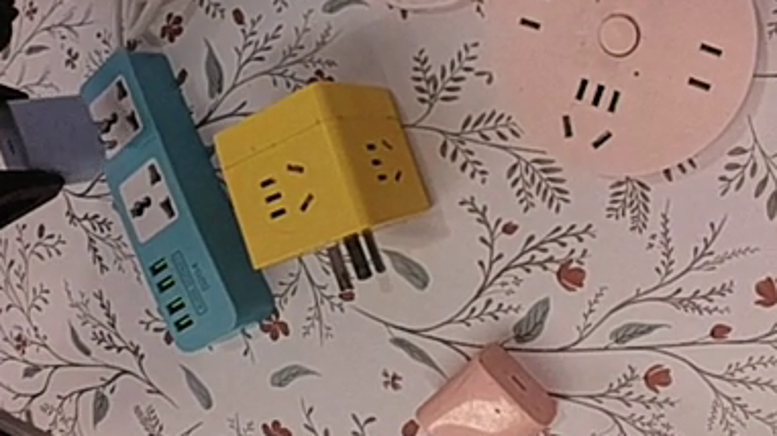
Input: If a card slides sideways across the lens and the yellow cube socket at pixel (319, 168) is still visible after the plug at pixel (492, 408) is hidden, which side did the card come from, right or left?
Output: Right
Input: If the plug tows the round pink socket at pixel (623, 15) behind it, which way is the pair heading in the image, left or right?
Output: Left
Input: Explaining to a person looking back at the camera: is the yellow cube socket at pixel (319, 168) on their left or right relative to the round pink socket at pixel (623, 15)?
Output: Right
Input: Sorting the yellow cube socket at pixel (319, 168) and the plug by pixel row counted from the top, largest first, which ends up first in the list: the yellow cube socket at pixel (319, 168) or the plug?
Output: The plug
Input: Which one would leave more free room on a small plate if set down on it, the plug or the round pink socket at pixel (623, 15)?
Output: The plug
